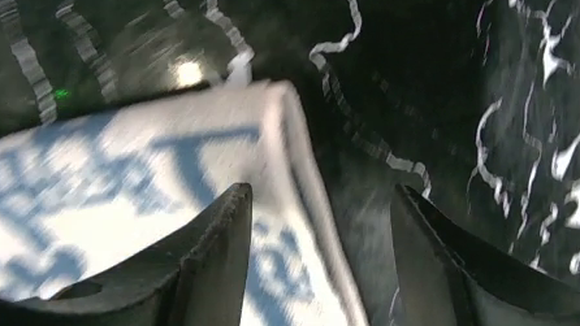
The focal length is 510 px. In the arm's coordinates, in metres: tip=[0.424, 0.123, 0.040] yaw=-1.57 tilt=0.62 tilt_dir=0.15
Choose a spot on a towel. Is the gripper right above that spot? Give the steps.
Towel: pixel (18, 216)
Spot straight below the gripper: (330, 166)
Gap right in the picture ~ -0.107 m
Gap up in the picture ~ -0.016 m
Picture right, in the arm's axes = (cos(yaw), sin(yaw)) = (cos(-1.57), sin(-1.57)) = (0.001, -1.000)
Picture up, in the arm's axes = (-sin(yaw), cos(yaw)) = (1.000, 0.001)
Move = gap right * picture right + gap up * picture up = -0.107 * (0.001, -1.000) + (-0.016) * (1.000, 0.001) = (-0.016, 0.107) m
Goal = tip + move = (0.424, 0.123) + (-0.016, 0.107) = (0.408, 0.230) m
Distance to move = sqrt((-0.016)**2 + 0.107**2) = 0.108 m
Lined up (within 0.02 m)? 0.108 >= 0.02, so no
